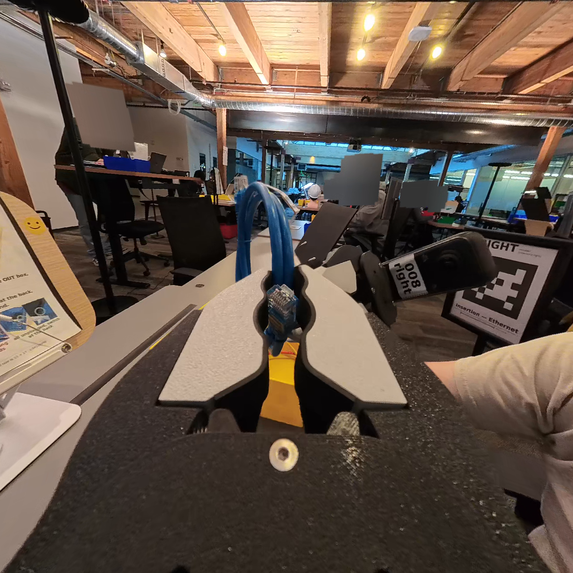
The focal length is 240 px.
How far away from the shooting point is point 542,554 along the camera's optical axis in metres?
0.326

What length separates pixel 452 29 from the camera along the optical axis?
341.3 centimetres

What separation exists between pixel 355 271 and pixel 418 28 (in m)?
4.504

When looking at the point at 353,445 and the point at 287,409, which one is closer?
the point at 353,445

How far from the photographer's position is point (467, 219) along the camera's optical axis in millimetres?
4627

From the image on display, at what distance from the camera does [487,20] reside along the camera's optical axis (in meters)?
3.228

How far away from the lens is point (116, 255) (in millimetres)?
2392

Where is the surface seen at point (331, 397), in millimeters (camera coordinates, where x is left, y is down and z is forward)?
(-12, 31, 67)

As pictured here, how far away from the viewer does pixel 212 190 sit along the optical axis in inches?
162.82

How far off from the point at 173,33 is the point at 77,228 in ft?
12.460

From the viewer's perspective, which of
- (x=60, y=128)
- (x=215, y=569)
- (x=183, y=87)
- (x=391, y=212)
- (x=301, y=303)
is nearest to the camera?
(x=215, y=569)

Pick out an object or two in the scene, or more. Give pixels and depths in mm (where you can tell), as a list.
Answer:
- framed marker sign (499, 288): 670 mm
- grey table (173, 297): 821 mm
- coiled blue ethernet cord (272, 235)

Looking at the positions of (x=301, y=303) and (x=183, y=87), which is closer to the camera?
(x=301, y=303)

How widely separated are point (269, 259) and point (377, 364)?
1.401m

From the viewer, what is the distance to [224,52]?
14.939 feet

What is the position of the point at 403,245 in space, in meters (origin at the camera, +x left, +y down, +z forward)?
(-2.350, -0.828, 4.848)

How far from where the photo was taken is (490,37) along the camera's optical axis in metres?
3.439

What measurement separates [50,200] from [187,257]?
451.1cm
